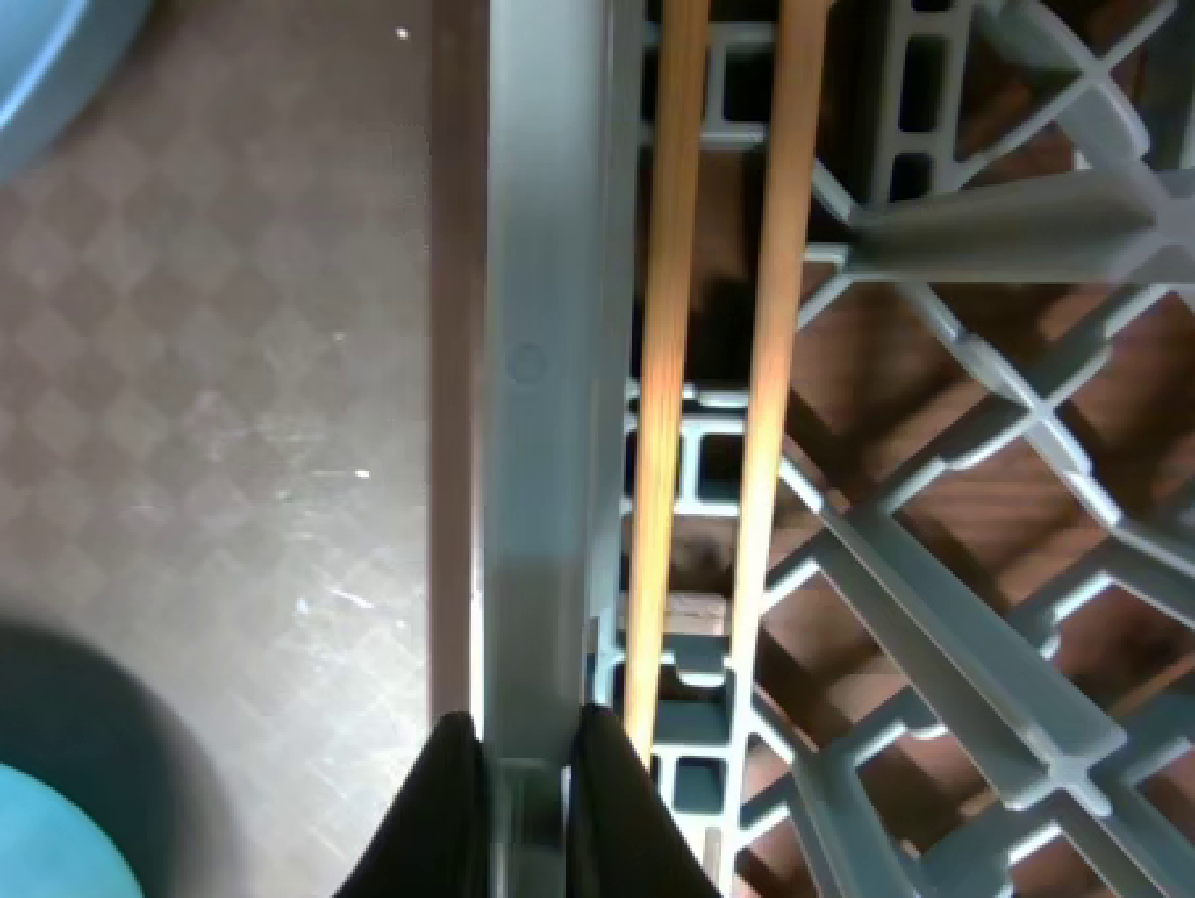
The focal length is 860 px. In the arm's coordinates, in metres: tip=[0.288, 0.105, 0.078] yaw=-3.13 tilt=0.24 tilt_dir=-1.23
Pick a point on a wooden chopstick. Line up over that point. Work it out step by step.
Wooden chopstick: pixel (683, 53)
Going straight down, the gripper lands at: (506, 784)
Gap right in the image ≈ 0.022 m
Gap up in the image ≈ 0.091 m
Image right, in the arm's axes = (cos(yaw), sin(yaw)) = (cos(-3.13), sin(-3.13)) = (-1.000, -0.012)
Image up, in the arm's axes = (-sin(yaw), cos(yaw)) = (0.012, -1.000)
Move = gap right × image right + gap up × image up = 0.022 × (-1.000, -0.012) + 0.091 × (0.012, -1.000) = (-0.021, -0.091) m
Target = tip + move = (0.288, 0.105) + (-0.021, -0.091) = (0.267, 0.014) m
Length of the move = √((-0.021)² + (-0.091)²) = 0.093 m
Already lined up (within 0.02 m)? 0.093 ≥ 0.02, so no
